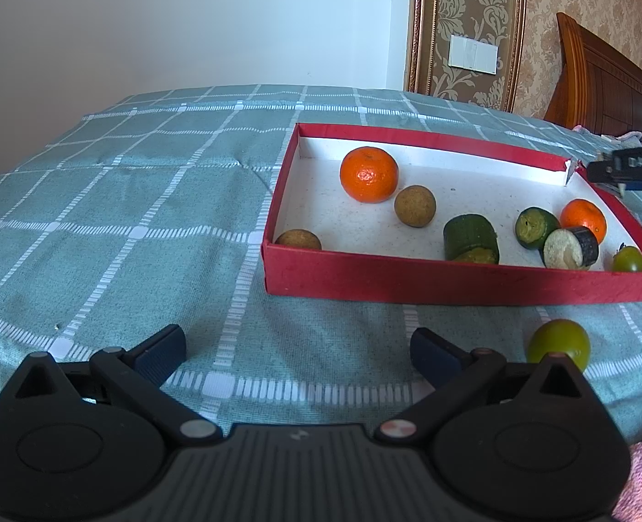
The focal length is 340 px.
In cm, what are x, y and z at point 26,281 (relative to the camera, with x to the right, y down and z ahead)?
(-19.8, 1.6, 16.7)

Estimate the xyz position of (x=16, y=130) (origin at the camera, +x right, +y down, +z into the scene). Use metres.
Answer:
(-0.848, -0.360, 0.615)

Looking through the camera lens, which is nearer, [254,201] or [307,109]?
[254,201]

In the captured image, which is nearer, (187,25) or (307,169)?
(307,169)

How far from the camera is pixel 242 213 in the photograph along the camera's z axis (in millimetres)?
239

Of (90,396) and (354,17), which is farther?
(354,17)

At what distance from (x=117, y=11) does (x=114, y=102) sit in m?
0.247

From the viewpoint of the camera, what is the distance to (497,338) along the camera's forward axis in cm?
16.3

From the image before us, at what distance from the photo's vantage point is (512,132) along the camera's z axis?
46.4 centimetres

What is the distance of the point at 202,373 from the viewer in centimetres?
13.9

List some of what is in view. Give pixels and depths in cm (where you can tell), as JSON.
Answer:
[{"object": "checked green cloth", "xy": [125, 233], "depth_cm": 21.5}, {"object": "red tray", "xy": [445, 281], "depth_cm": 16.4}, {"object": "small green tomato", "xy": [629, 260]}, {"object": "green round fruit", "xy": [558, 342], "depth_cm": 12.7}]

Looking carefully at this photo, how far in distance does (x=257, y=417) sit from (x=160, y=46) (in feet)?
2.811

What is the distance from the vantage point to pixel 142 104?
50.3 cm

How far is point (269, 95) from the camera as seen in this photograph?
0.519 m

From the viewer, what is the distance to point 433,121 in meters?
0.456

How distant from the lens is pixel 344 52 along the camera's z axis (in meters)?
0.767

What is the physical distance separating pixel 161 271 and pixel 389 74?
85.5 centimetres

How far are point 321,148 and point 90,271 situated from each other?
0.732ft
